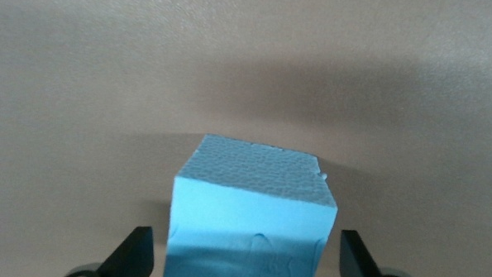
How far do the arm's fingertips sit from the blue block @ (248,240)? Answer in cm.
~5.0 cm
